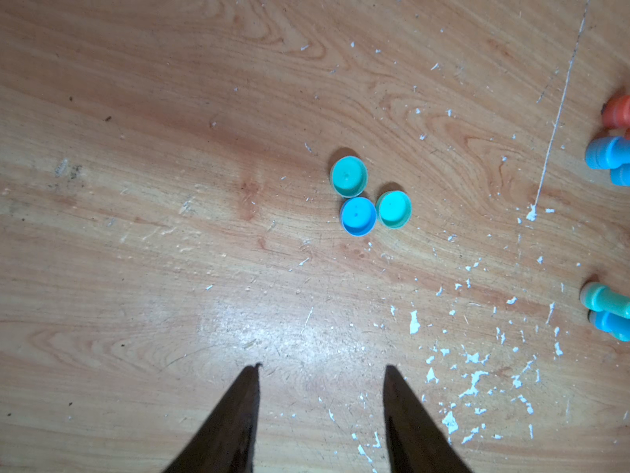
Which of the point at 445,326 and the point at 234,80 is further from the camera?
the point at 445,326

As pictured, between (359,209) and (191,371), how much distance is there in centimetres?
16.2

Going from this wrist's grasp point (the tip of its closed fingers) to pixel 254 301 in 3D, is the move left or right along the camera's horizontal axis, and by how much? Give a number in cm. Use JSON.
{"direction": "left", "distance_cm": 4.5}

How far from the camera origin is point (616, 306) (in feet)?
0.79

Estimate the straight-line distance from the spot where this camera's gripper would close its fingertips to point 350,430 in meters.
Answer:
0.17

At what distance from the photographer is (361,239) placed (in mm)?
201

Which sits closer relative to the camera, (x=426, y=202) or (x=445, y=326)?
(x=426, y=202)

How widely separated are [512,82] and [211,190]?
0.799 ft

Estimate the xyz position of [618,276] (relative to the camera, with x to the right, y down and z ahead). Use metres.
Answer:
(0.319, 0.039, 0.275)

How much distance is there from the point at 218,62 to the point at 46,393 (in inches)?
8.74

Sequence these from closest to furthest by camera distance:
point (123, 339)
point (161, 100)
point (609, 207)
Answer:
point (161, 100) → point (123, 339) → point (609, 207)

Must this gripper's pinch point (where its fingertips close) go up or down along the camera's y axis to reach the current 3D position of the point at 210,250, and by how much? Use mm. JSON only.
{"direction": "up", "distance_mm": 39}

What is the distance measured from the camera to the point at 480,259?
22.9 centimetres

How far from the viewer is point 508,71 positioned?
203mm

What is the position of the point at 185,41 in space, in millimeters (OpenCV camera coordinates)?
(-76, -107, 153)

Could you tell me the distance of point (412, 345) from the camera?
0.752 ft

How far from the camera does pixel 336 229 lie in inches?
7.69

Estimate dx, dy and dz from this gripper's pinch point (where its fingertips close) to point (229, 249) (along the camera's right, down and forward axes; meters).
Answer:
(-0.059, -0.040, 0.084)

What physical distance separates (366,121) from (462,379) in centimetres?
23.4

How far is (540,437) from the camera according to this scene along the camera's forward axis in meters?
0.29

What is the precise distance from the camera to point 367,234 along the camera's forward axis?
20.2 cm

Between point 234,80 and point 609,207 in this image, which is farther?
point 609,207

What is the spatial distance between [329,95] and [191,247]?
132 millimetres

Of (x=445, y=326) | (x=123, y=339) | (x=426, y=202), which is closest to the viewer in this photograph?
(x=123, y=339)

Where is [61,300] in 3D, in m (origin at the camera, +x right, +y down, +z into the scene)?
(-0.155, 0.037, 0.164)

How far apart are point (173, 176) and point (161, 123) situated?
1.16 inches

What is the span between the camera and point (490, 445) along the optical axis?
27.4 cm
